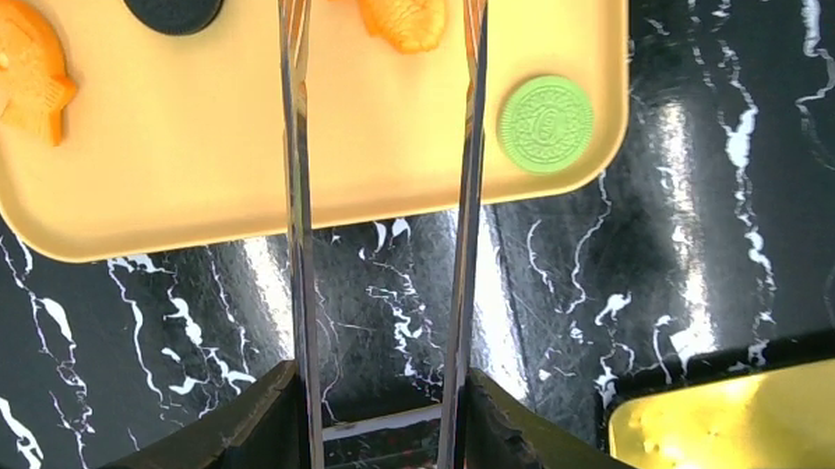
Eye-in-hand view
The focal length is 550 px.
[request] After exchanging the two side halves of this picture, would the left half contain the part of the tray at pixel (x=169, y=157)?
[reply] no
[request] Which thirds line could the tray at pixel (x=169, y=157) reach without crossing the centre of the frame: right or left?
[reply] left
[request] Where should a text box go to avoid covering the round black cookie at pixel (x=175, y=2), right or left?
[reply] right
